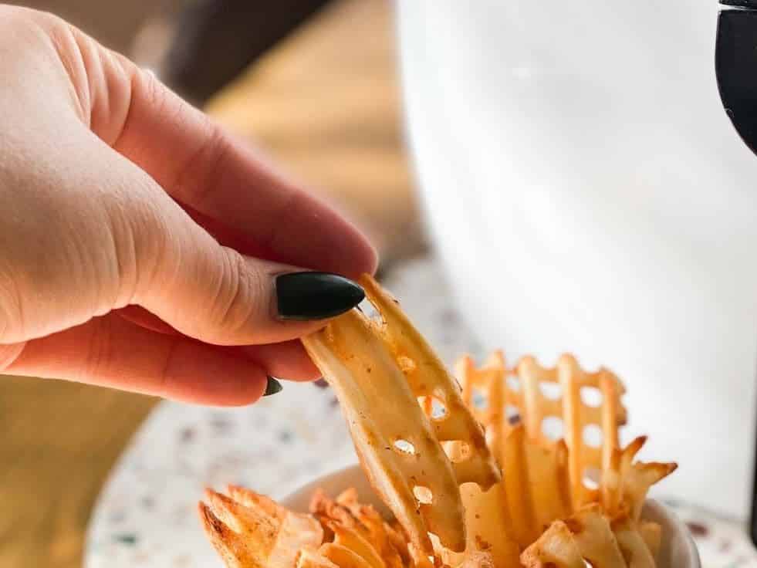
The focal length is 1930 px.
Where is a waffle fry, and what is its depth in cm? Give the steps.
Pixel: (404, 418)
Edge pixels: (362, 279), (464, 548)
Size in the image = sqrt((464 - 362)^2 + (548 - 279)^2) = 288 px
Actual size: about 6.4 cm
Depth = focal length * actual size / size in the image = 1930 * 6.4 / 288 = 42.9 cm
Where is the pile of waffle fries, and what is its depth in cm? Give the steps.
Pixel: (462, 522)
Edge pixels: (203, 514), (658, 529)
Size in the image = sqrt((658 - 203)^2 + (529 - 514)^2) = 455 px
Actual size: about 10.2 cm
Depth = focal length * actual size / size in the image = 1930 * 10.2 / 455 = 43.3 cm
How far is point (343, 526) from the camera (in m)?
0.443
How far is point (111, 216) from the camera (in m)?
0.407
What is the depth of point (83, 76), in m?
0.458
